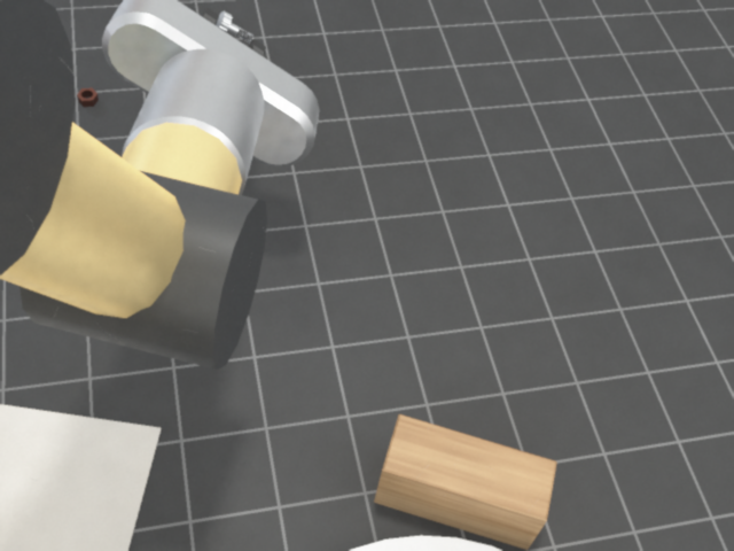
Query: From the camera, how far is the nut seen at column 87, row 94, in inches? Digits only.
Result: 27.2
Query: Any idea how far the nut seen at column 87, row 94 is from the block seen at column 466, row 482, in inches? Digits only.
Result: 16.0
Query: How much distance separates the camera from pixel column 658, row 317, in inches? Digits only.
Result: 24.6
